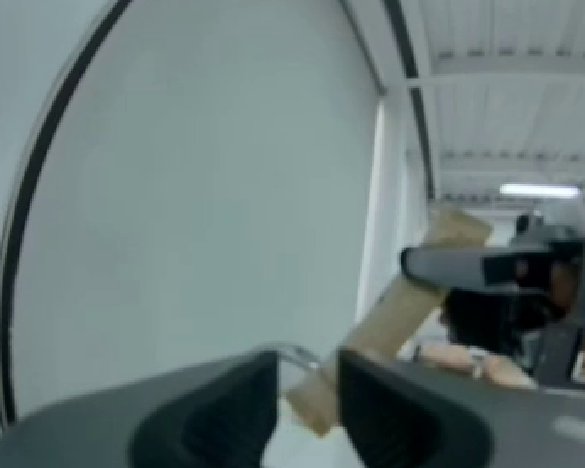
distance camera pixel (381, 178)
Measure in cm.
Roughly 155.3 centimetres
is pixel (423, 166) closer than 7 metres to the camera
Yes
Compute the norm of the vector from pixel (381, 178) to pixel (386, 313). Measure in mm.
Roughly 1520 millimetres
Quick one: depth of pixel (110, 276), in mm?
Roughly 342 millimetres
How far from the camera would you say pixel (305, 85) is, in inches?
Roughly 31.4 inches
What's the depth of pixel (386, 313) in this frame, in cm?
Roughly 17.9 centimetres
